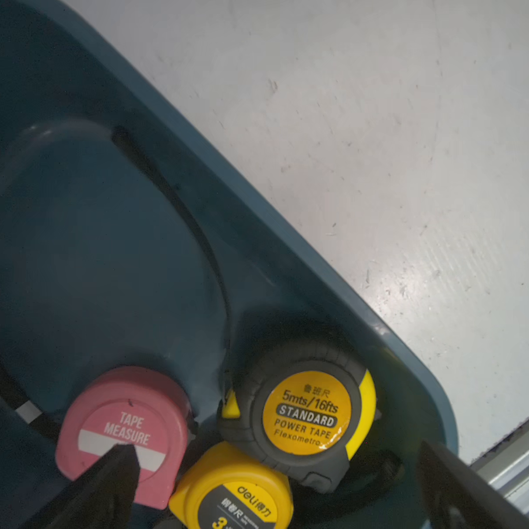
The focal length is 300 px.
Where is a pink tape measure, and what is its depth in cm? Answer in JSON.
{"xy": [133, 408], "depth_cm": 13.8}
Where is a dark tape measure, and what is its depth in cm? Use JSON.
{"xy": [297, 412], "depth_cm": 12.9}
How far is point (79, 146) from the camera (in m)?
0.14
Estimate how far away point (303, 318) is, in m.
0.17
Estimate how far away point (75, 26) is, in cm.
8.9
